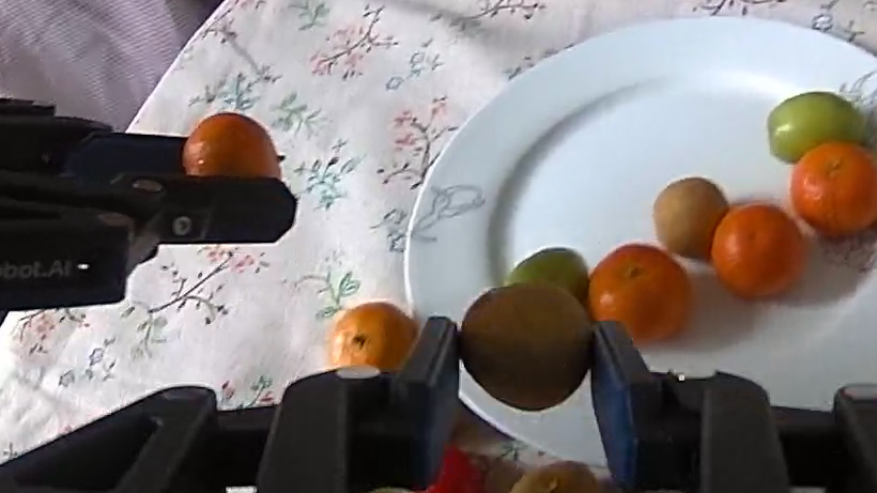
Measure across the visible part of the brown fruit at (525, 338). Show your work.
Physical size ≈ 2.3 cm
Edge pixels: (525, 284), (525, 410)
Size in pixels = 410 − 284 = 126 px
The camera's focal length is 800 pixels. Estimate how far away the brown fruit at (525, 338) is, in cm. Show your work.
Depth = focal length × physical size / size in pixels = 800 × 2.3 / 126 = 14.6 cm
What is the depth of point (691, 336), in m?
0.25
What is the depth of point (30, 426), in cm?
29.6
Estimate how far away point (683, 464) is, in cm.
9.5
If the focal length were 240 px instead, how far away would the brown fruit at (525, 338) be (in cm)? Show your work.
Depth = focal length × physical size / size in pixels = 240 × 2.3 / 126 = 4.4 cm
